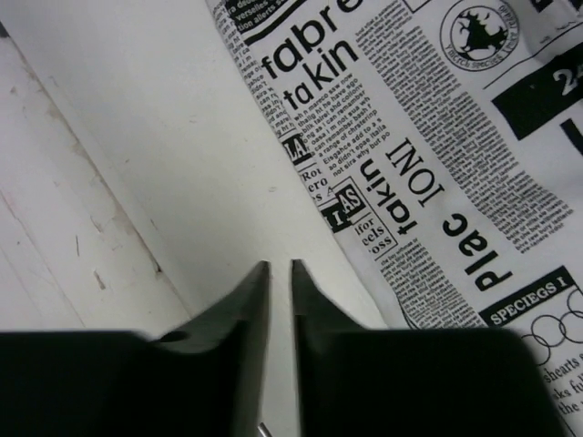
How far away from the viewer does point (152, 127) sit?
11.49 inches

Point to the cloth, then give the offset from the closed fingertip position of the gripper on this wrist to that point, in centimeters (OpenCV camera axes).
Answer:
(428, 164), offset (9.5, -5.7, 8.9)

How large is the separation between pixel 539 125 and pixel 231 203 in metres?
0.212

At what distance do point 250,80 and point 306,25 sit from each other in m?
0.056

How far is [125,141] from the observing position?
11.78 inches

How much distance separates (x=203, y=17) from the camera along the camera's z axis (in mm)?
275

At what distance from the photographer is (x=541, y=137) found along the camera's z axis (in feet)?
0.721

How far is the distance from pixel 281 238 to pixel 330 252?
0.037 m

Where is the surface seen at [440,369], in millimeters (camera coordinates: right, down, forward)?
(13, 13, 31)

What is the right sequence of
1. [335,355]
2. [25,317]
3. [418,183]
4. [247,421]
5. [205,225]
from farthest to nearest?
[25,317] > [205,225] > [418,183] > [247,421] > [335,355]

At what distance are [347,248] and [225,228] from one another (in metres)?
0.095

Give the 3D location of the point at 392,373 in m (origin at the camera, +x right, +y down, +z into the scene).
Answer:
(0.009, 0.013, 0.031)

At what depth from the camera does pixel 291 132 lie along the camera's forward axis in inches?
10.32

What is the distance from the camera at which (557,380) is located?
0.224 m

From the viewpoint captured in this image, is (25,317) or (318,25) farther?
(25,317)

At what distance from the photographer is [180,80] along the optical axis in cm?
28.3

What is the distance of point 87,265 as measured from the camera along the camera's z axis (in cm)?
31.3
